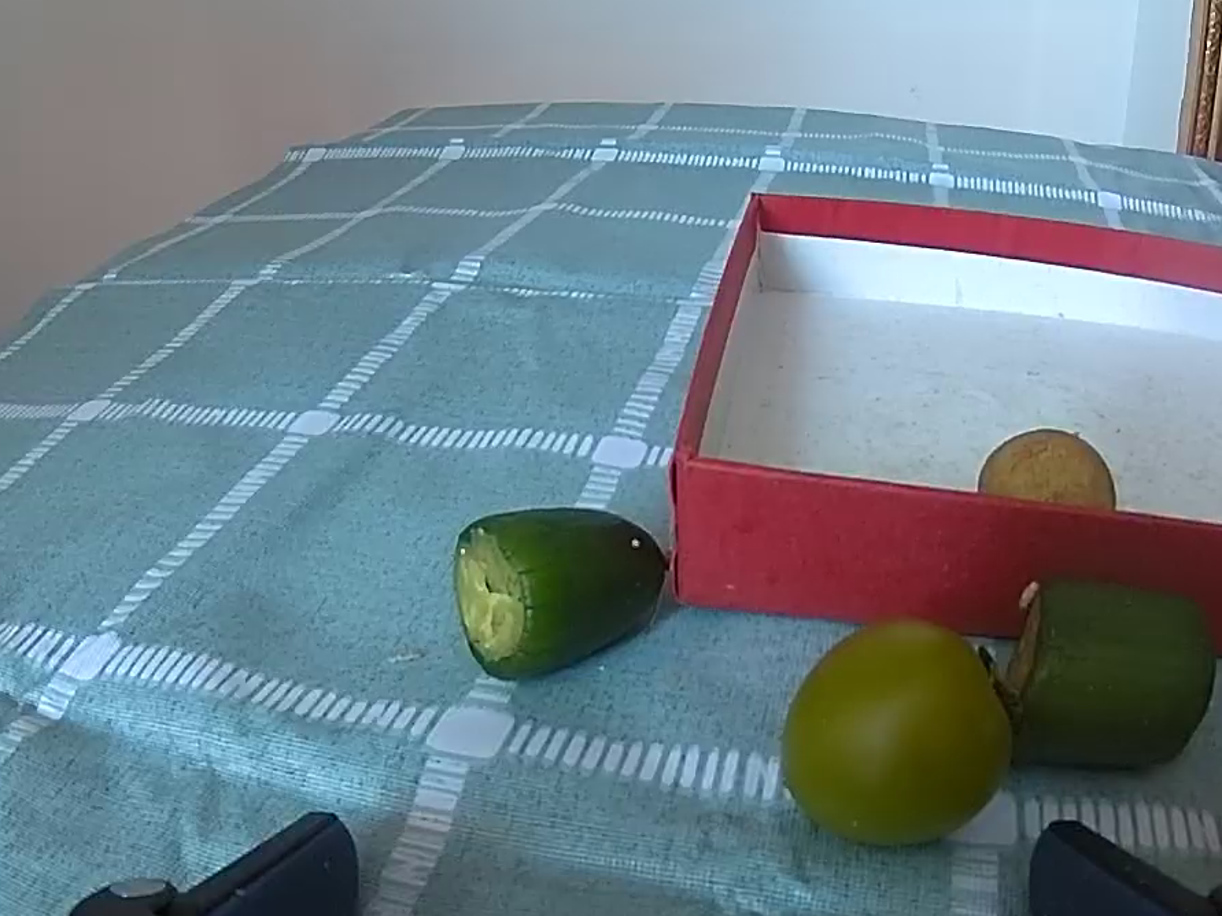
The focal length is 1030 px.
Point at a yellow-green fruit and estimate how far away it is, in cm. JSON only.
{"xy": [894, 731], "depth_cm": 14.4}
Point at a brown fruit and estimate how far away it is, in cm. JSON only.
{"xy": [1047, 465], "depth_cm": 20.3}
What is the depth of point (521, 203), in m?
0.44
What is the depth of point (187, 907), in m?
0.10
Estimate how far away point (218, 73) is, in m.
0.75
